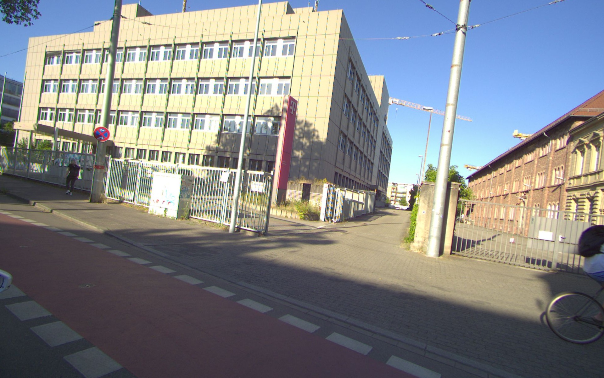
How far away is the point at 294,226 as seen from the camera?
13.6 metres

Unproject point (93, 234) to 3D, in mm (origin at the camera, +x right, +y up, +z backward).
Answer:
(-5143, -867, -7612)

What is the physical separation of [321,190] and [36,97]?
60423 millimetres

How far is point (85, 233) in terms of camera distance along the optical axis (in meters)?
7.48

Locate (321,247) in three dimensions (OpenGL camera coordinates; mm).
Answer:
(552, -1467, -9511)

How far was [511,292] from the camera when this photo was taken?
22.2ft

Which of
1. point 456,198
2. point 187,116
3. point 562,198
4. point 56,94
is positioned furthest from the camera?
point 56,94

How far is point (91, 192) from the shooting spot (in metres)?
15.3

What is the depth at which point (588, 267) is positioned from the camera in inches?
166

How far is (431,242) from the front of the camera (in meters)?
10.0

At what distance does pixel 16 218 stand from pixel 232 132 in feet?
107

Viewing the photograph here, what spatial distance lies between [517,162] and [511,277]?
45363mm

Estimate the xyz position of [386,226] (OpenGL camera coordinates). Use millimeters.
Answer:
(4974, -1698, -18640)

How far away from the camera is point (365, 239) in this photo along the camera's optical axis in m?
12.5

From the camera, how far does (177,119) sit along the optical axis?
141 ft

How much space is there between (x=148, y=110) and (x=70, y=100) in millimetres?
17357

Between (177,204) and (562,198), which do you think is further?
(562,198)

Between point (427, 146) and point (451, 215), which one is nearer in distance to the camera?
point (451, 215)

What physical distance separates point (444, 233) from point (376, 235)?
404 cm

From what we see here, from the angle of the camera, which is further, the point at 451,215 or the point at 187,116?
the point at 187,116

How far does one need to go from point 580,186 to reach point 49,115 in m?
72.6

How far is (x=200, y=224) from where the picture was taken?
34.8ft

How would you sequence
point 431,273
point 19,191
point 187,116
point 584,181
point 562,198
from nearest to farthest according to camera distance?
point 431,273 < point 19,191 < point 584,181 < point 562,198 < point 187,116
